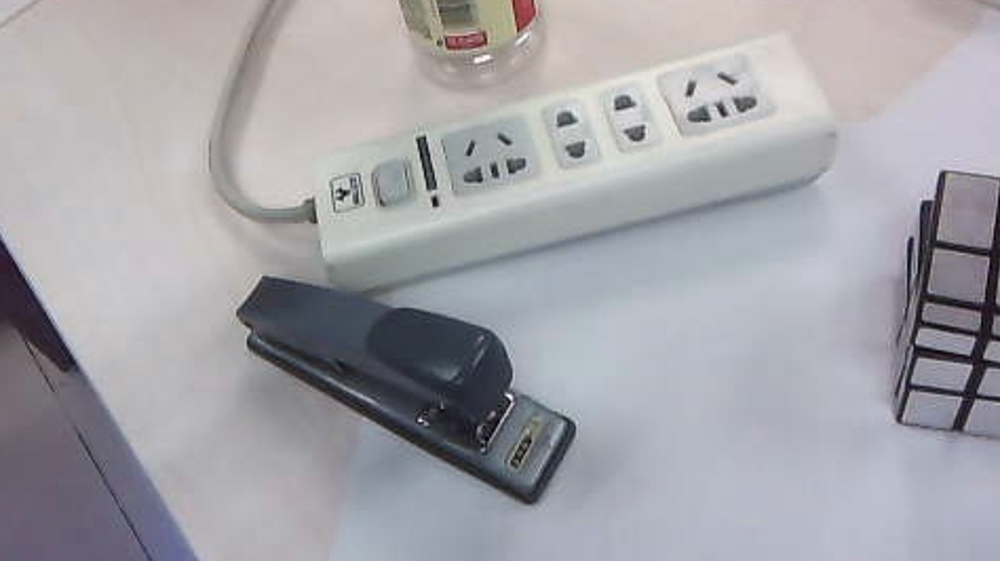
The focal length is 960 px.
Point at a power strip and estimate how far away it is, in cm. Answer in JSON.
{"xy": [731, 123], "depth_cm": 35.7}
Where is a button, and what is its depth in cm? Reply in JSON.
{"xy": [393, 186], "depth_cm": 37.9}
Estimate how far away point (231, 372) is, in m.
0.391
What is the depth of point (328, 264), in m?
0.375
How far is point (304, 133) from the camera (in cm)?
46.3
